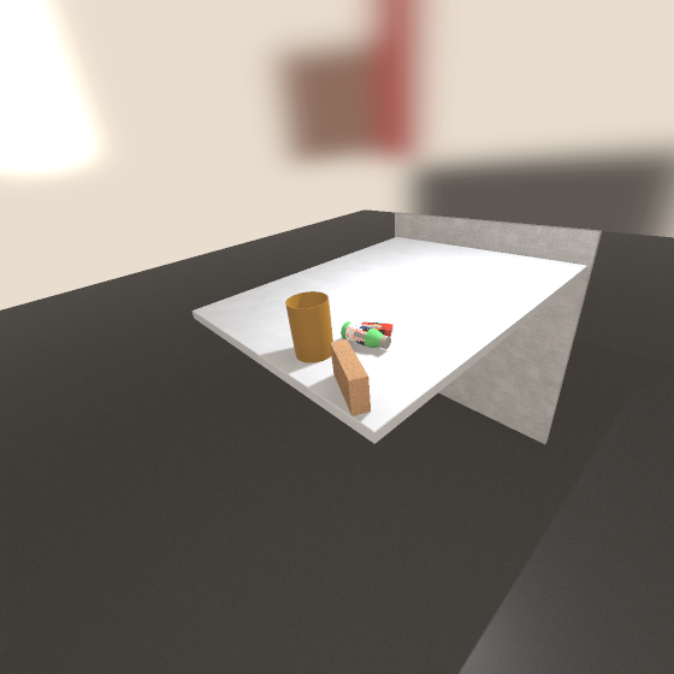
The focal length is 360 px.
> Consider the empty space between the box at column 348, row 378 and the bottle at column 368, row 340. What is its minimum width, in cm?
8.8
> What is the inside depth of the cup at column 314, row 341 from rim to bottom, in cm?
13.3
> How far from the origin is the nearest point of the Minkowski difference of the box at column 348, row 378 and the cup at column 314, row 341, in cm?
6.1
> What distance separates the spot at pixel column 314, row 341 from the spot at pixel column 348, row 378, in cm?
19.8
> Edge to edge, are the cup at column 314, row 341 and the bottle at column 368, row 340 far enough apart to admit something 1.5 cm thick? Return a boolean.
True
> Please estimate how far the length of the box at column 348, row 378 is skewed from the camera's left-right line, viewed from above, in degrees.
76
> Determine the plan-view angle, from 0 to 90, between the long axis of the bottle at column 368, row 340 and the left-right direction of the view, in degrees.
40
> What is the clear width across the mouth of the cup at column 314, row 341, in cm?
9.2
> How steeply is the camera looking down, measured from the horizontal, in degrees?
29
